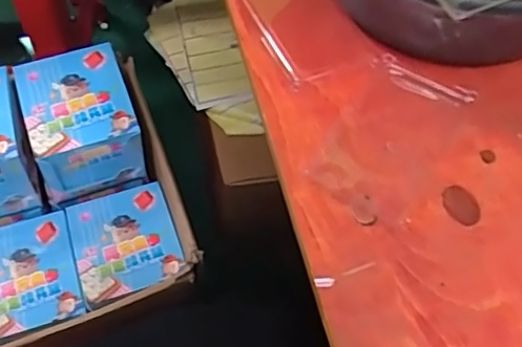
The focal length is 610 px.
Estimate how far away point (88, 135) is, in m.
0.811
